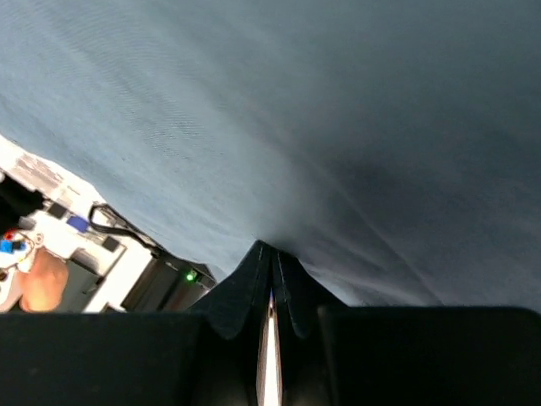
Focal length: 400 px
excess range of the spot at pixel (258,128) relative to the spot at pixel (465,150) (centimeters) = 2.5
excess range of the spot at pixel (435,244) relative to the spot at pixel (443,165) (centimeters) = 2.5
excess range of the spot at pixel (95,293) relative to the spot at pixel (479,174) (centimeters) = 157.5
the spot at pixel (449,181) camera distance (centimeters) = 7.3
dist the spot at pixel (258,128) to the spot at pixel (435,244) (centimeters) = 5.1
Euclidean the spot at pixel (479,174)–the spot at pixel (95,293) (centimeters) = 179.1
